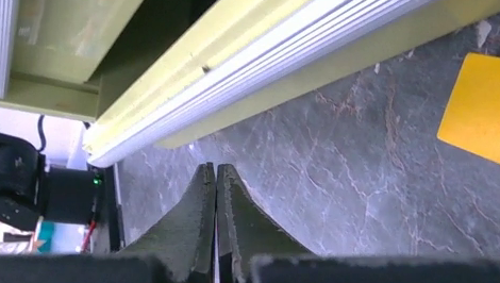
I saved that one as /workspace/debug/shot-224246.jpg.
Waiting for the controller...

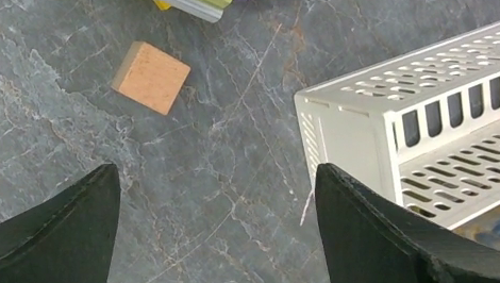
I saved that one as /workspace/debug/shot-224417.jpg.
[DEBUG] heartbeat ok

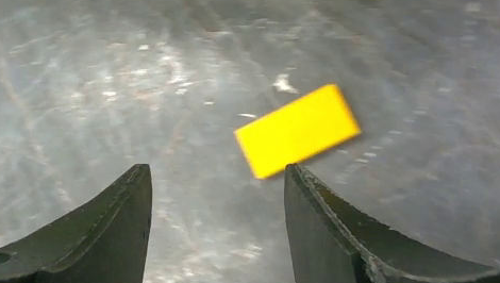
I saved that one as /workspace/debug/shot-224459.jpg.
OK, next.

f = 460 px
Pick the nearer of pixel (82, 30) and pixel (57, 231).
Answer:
Of pixel (57, 231) and pixel (82, 30), the one nearer the lens is pixel (57, 231).
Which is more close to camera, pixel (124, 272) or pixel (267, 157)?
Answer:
For pixel (124, 272) versus pixel (267, 157), closer to the camera is pixel (124, 272).
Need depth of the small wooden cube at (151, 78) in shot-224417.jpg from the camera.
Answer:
The small wooden cube at (151, 78) in shot-224417.jpg has a depth from the camera of 9.4 inches.
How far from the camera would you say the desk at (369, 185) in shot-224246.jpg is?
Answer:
The camera sees the desk at (369, 185) in shot-224246.jpg at a depth of 6.6 inches.
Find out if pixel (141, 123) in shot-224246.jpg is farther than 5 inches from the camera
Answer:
yes
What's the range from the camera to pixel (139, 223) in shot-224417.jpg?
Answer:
The camera sees pixel (139, 223) in shot-224417.jpg at a depth of 11.2 inches.
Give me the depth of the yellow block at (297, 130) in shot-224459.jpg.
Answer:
Seen from the camera, the yellow block at (297, 130) in shot-224459.jpg lies at a depth of 8.4 inches.
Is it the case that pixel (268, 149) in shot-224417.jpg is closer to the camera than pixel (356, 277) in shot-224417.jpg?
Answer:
no
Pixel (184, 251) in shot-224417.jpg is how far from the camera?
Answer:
The distance between the lens and pixel (184, 251) in shot-224417.jpg is 11.9 inches.
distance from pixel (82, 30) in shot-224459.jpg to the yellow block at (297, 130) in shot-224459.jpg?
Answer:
Measured in 3D, the distance from pixel (82, 30) in shot-224459.jpg to the yellow block at (297, 130) in shot-224459.jpg is 5.0 inches.
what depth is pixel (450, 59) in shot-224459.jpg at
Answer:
In camera coordinates, pixel (450, 59) in shot-224459.jpg has a depth of 8.4 inches.
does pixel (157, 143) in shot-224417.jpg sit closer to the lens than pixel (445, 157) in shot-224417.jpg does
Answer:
yes
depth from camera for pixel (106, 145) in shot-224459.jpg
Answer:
The range from the camera to pixel (106, 145) in shot-224459.jpg is 9.4 inches.
